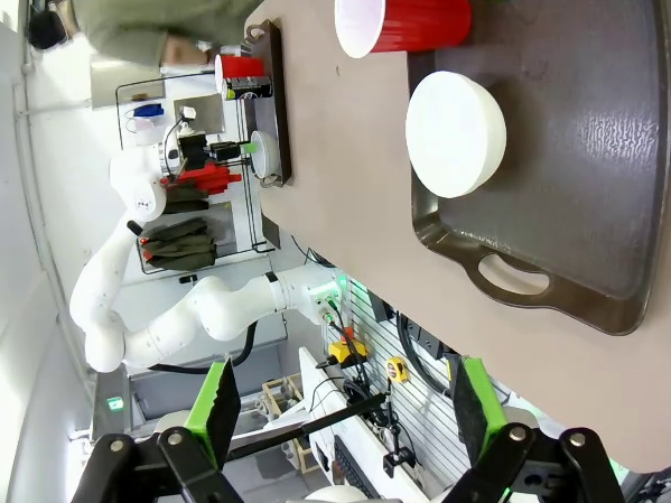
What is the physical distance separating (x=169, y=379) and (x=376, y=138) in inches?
180.07

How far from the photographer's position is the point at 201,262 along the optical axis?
14.128 ft

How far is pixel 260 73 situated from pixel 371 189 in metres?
0.513

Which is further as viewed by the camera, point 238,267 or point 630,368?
point 238,267

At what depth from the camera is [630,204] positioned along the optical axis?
0.784 ft

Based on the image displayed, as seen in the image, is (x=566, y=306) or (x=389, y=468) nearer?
(x=566, y=306)

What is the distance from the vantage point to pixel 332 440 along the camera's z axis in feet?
4.453

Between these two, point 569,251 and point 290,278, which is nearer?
point 569,251

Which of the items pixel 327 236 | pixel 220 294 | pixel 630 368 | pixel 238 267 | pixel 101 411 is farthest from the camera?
pixel 238 267

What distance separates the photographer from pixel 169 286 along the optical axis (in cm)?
444.0

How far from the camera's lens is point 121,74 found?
3.336 meters

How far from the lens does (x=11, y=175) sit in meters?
2.794

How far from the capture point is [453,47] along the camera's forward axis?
0.366 m

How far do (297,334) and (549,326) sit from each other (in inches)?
162.68

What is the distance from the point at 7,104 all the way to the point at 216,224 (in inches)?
104.47

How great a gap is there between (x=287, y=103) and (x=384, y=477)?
995 mm

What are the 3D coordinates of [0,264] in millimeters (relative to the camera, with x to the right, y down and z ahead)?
(-2678, 100, 2464)

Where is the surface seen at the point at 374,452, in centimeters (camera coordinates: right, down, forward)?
(10.8, 55.4, 102.8)

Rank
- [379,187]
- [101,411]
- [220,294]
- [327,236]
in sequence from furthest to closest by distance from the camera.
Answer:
[101,411], [220,294], [327,236], [379,187]

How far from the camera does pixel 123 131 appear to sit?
352.9 centimetres

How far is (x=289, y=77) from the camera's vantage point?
79.9cm

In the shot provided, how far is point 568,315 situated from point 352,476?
1213mm

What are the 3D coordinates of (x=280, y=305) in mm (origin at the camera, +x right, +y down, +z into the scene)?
(-150, 147, 1097)
